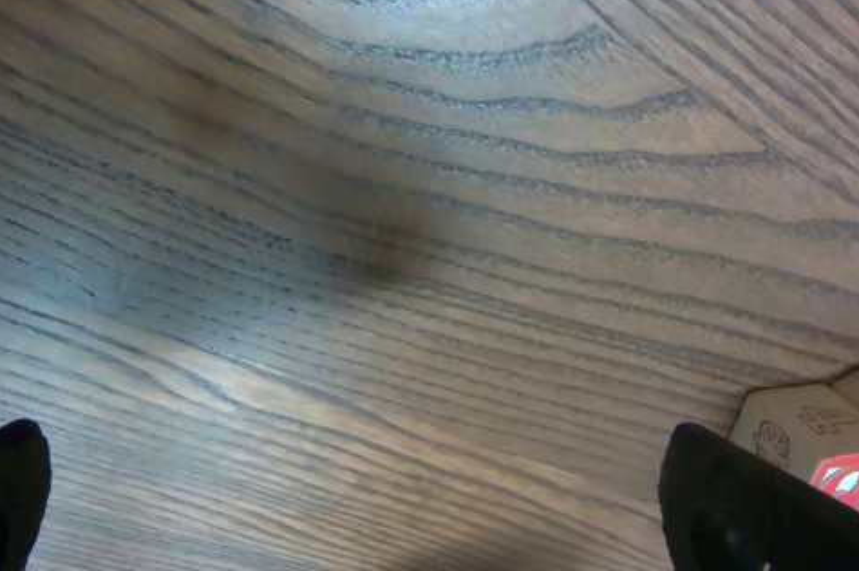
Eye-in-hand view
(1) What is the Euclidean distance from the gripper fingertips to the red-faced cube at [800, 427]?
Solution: Roughly 6.8 inches.
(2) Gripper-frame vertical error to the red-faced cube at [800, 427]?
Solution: Down 2.4 inches.
